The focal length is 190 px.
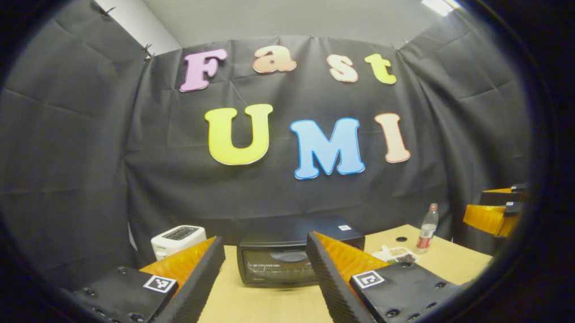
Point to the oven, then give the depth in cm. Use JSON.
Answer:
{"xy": [293, 259], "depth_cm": 44.2}

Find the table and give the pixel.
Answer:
(259, 315)

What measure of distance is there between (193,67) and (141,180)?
0.88 metres

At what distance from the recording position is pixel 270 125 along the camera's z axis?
889 millimetres

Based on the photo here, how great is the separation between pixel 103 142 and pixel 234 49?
104.9 cm

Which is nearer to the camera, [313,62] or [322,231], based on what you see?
[322,231]

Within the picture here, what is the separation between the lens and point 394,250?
554 millimetres

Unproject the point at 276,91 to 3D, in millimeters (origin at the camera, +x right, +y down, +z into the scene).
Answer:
(-52, -430, 921)

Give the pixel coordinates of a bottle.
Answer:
(427, 228)

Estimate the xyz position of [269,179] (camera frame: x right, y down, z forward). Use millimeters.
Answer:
(-81, 98, 848)

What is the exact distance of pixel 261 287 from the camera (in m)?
0.46

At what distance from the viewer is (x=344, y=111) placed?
3.045 feet

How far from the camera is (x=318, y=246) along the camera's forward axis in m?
0.12

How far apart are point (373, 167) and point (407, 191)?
0.28 metres

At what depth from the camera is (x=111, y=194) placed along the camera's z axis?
0.57 meters

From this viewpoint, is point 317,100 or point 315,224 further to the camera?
point 317,100

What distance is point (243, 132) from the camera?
2.868 feet

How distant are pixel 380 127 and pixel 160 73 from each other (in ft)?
4.82

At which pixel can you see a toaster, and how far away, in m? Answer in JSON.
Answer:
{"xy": [177, 239], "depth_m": 0.486}

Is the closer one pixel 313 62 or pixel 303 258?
pixel 303 258

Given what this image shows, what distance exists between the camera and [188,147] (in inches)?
32.66
